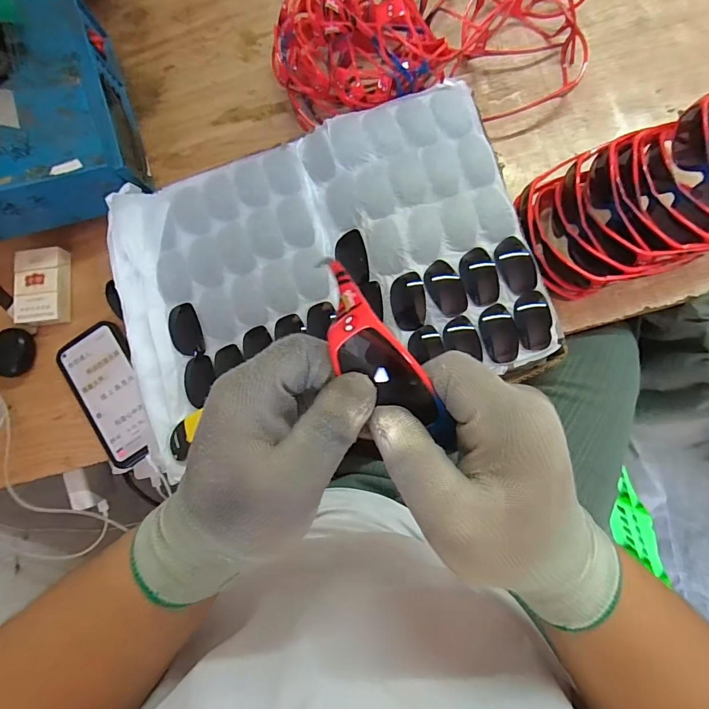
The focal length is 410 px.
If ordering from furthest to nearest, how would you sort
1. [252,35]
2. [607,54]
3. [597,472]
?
1. [252,35]
2. [607,54]
3. [597,472]

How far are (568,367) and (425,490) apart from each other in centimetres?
33.0

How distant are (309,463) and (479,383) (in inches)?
3.09

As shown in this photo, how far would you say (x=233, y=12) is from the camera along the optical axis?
54.6 centimetres

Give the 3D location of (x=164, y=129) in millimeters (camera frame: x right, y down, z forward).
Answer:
(-242, -287, 527)

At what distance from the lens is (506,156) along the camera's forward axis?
0.48 metres

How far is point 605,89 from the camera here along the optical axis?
47.6 centimetres

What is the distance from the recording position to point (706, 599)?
52.0 centimetres

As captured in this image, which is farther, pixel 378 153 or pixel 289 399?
pixel 378 153

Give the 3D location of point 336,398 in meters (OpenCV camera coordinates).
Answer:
(-0.008, 0.019, 0.180)

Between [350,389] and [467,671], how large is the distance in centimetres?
19.5

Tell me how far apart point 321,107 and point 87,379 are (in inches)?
16.62

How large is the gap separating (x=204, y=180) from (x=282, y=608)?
1.340 feet

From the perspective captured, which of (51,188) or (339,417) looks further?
(51,188)

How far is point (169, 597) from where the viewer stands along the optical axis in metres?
0.19

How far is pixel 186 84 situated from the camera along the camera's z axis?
53.3 centimetres

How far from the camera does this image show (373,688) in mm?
228

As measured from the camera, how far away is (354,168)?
0.42 m

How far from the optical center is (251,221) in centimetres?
43.2

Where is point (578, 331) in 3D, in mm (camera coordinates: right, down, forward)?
(249, -26, 460)

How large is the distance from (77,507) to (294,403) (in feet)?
1.66

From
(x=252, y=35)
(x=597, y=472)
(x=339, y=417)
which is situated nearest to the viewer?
(x=339, y=417)

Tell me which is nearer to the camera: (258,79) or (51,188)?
(51,188)
